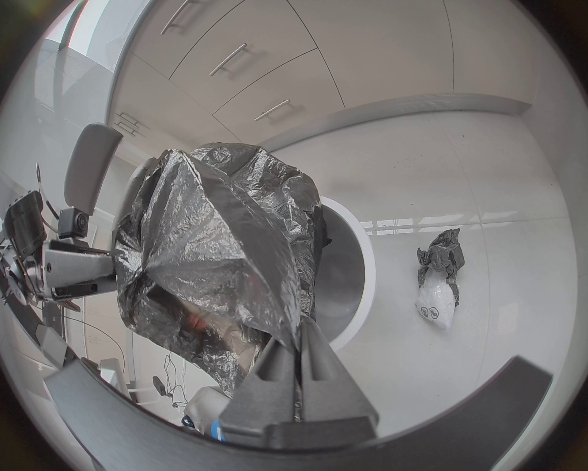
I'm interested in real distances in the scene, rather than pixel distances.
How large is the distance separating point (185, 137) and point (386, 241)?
0.925m

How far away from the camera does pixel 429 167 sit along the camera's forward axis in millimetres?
350

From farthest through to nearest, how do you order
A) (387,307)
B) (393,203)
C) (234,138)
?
(234,138) → (393,203) → (387,307)

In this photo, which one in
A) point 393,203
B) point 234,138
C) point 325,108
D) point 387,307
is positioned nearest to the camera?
point 387,307

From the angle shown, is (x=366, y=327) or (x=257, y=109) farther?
(x=257, y=109)

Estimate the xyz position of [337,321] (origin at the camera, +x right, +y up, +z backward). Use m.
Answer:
(0.110, -0.215, -0.363)

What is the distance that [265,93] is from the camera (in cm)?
41.1

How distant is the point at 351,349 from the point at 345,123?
2.521 ft

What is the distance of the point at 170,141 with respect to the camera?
60.2 cm

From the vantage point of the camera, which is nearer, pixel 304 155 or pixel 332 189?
pixel 332 189

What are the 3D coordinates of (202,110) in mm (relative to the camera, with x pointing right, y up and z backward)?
(-356, 486, -465)

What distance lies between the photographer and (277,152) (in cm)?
72.8

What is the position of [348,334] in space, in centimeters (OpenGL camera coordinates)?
(5.7, -10.1, -14.3)

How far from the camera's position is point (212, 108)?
459mm

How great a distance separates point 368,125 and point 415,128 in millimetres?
179

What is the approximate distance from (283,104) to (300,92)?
0.231 ft

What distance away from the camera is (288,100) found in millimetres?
418

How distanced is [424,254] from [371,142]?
0.421 m

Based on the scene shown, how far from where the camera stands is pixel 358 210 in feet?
1.426

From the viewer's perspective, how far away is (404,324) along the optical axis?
290 mm

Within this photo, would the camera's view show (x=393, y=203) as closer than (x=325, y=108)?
Yes

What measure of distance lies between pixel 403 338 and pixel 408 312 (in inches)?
2.47

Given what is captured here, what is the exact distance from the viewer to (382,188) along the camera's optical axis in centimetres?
41.3
